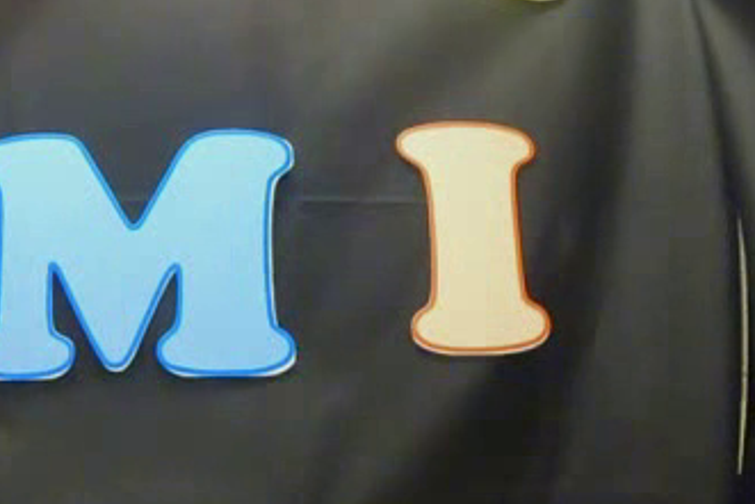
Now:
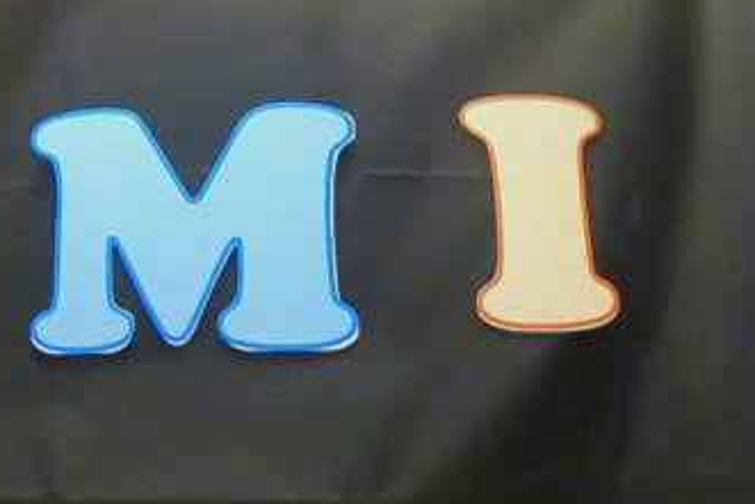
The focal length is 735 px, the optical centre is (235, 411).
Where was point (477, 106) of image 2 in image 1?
[414, 133]
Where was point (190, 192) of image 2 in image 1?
[130, 219]
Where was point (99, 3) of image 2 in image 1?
[44, 26]
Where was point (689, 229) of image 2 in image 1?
[620, 253]
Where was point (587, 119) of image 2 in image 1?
[521, 146]
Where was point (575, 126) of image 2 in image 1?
[509, 153]
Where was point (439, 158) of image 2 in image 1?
[375, 185]
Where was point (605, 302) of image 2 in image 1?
[536, 326]
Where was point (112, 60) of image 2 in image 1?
[56, 84]
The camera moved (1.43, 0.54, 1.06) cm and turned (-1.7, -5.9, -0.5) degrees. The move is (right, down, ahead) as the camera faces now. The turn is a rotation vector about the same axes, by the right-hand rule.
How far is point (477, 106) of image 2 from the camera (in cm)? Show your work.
In image 1: (414, 133)
Lens distortion: too large to triangulate
Depth by eye ≈ 69.4 cm
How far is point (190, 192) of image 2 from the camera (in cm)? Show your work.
In image 1: (130, 219)
Lens distortion: too large to triangulate
Depth by eye ≈ 73.0 cm
